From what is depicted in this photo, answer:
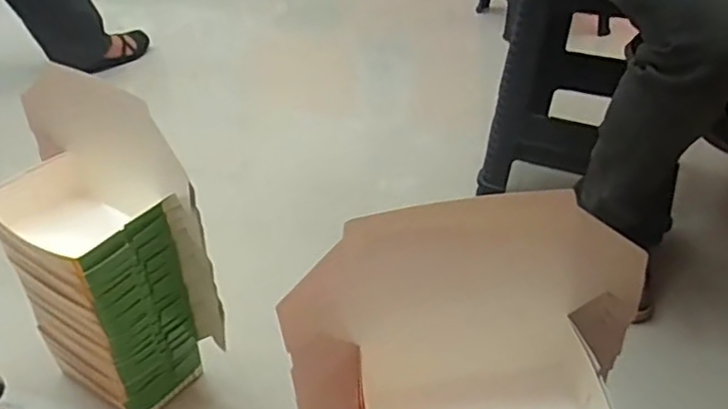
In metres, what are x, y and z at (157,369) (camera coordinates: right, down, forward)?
(-0.266, 0.213, 0.821)

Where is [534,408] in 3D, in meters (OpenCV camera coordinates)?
(0.142, 0.171, 0.514)

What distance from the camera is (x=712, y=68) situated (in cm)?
77.6

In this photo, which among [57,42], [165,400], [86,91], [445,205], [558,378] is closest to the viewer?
[445,205]

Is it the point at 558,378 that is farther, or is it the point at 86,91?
the point at 86,91

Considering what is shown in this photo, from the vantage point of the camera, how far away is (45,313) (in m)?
0.818

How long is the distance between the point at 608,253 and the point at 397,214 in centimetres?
16.6

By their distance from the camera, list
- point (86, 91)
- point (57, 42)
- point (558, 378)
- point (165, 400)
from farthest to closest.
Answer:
point (57, 42), point (165, 400), point (86, 91), point (558, 378)

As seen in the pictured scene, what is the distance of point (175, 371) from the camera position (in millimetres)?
858

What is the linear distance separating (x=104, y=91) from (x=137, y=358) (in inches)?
12.80

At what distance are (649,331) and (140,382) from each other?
0.744 m

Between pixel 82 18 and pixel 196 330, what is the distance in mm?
1227

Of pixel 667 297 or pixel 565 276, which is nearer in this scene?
pixel 565 276

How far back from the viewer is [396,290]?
1.594 feet

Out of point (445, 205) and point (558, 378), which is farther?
point (558, 378)

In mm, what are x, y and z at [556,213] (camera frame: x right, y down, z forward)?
(143, 7, 457)

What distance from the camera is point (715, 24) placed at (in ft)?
2.425

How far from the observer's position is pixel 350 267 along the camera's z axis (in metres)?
0.463

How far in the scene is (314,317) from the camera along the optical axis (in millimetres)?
481

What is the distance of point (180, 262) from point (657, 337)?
0.709m

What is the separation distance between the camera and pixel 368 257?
0.462 m

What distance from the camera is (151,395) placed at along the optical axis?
0.826 metres

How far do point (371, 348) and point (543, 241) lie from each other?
15.9 centimetres
